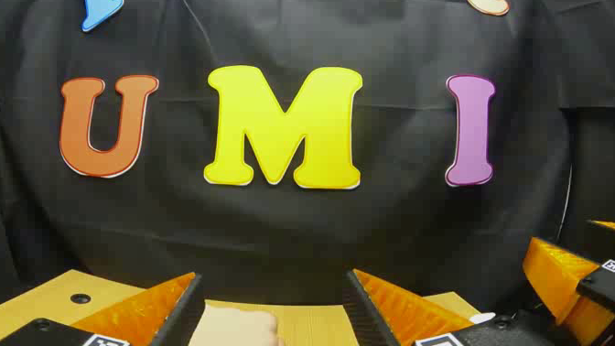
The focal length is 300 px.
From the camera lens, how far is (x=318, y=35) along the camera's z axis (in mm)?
559

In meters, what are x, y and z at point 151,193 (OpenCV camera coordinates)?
(-0.334, 0.056, 0.560)

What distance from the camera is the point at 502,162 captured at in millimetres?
620

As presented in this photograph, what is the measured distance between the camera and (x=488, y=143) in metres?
0.609

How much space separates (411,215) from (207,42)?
62.5 cm

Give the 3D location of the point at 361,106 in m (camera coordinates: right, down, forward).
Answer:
(0.113, -0.152, 0.572)

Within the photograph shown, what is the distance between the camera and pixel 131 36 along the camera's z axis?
52.4 centimetres

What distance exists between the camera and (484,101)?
23.53 inches

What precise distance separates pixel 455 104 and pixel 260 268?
0.602m

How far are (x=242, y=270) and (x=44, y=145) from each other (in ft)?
2.046

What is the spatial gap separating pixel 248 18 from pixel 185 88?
0.735 feet

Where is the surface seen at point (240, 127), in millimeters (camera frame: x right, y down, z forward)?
(-132, -101, 552)

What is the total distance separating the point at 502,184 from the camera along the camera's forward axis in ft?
2.069

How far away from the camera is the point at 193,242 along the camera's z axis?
22.64 inches

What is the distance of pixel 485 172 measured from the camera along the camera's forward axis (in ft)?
2.012

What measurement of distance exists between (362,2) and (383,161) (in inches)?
16.62

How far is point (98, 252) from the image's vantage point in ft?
1.818

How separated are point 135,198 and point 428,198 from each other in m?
0.653
